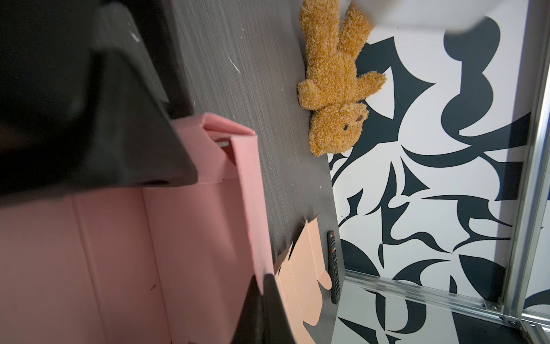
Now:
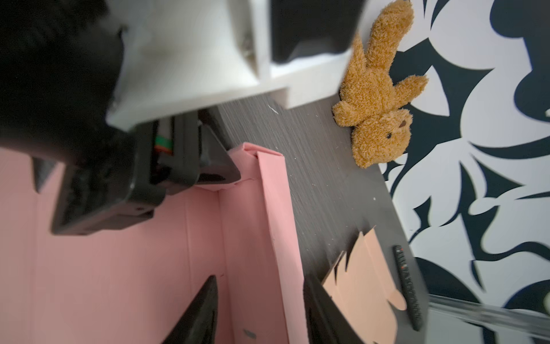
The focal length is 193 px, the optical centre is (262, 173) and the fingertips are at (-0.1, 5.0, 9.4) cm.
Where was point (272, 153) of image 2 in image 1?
[246, 132]
